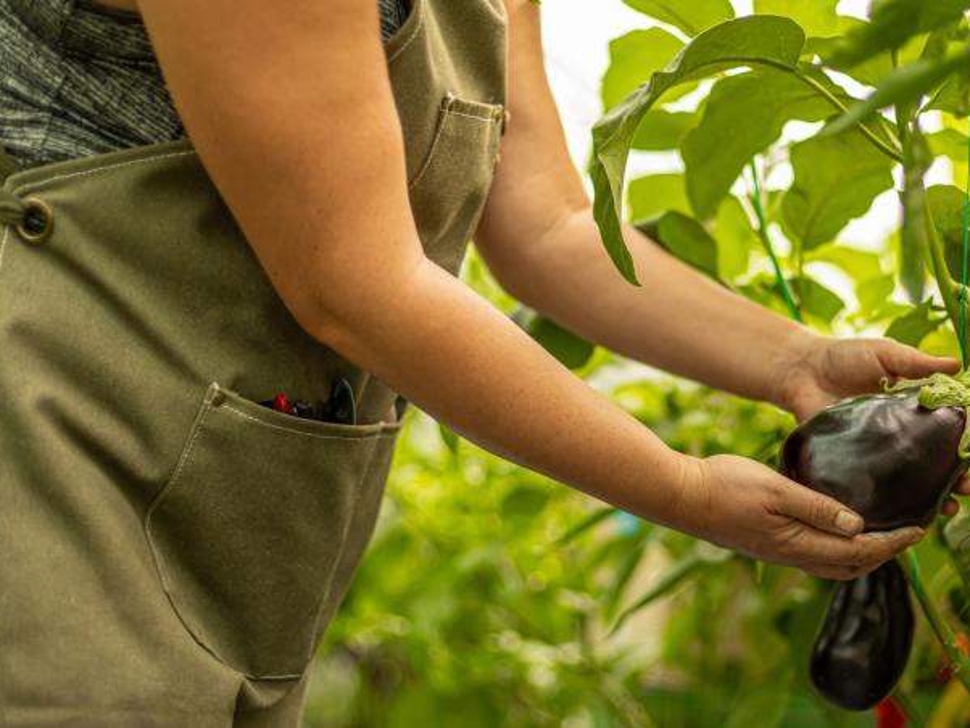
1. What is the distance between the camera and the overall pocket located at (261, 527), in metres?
1.29 metres.
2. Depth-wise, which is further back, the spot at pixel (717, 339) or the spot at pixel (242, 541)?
The spot at pixel (717, 339).
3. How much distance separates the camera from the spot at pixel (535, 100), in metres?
1.55 metres.
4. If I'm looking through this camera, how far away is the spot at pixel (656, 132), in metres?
1.60 metres.
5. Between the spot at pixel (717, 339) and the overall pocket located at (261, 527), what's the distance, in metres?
0.37 metres.
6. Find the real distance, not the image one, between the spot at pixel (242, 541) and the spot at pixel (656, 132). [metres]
0.49 metres.
